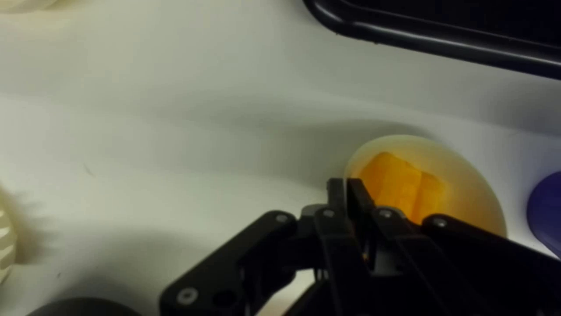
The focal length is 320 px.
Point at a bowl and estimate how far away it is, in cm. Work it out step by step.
Pixel: (471, 189)
Edge pixels: (357, 150), (504, 219)
Size in pixels = sqrt((504 - 357)^2 + (219 - 150)^2) = 162 px
Physical size: about 9.1 cm
Depth = focal length * physical size / size in pixels = 320 * 9.1 / 162 = 18.0 cm
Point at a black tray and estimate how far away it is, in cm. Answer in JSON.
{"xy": [438, 41], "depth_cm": 16.2}
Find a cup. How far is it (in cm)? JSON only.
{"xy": [548, 213], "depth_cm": 18.0}
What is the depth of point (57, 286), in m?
0.200
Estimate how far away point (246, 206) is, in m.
0.198
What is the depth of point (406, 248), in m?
0.098
